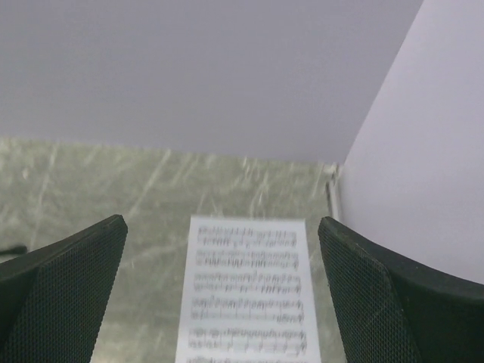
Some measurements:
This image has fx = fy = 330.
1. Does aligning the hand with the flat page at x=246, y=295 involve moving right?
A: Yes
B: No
A
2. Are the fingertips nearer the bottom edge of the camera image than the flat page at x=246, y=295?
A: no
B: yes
A
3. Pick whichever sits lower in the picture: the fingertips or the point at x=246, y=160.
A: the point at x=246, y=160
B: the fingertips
B
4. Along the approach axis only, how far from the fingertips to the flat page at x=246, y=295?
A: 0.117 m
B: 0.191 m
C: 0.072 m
A
